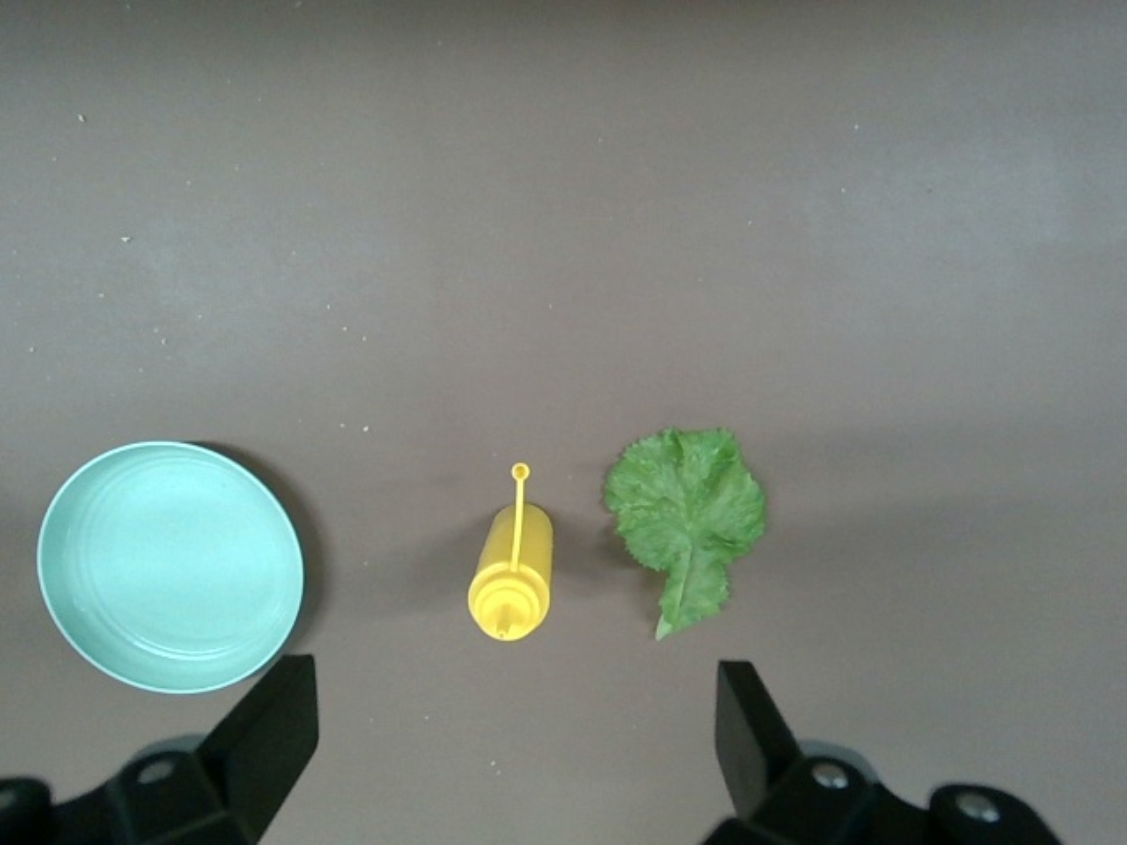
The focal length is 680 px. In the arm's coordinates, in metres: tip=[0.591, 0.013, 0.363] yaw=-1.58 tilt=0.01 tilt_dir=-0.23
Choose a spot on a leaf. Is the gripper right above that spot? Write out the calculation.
Leaf: pixel (682, 493)
Where the gripper would land: (548, 451)
Offset right in the image: about 0.102 m
Offset up in the image: about -0.033 m
Image right, in the arm's axes = (cos(yaw), sin(yaw)) = (cos(-1.58), sin(-1.58)) = (-0.009, -1.000)
Image up, in the arm's axes = (-sin(yaw), cos(yaw)) = (1.000, -0.009)
Move = offset right * image right + offset up * image up = 0.102 * (-0.009, -1.000) + (-0.033) * (1.000, -0.009) = (-0.034, -0.102) m
New position = tip + move = (0.591, 0.013) + (-0.034, -0.102) = (0.557, -0.089) m
Length of the move = sqrt((-0.034)^2 + (-0.102)^2) = 0.108 m
Lined up (within 0.02 m)? 0.108 >= 0.02, so no
